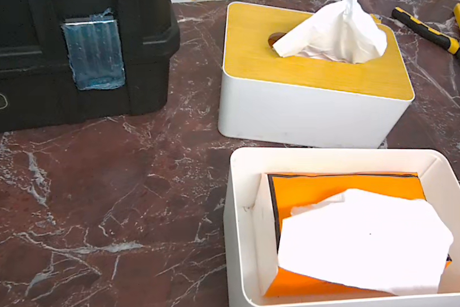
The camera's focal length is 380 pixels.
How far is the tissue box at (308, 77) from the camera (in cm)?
41.6
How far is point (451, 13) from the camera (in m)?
0.717
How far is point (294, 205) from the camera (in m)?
0.329
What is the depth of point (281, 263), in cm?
27.1
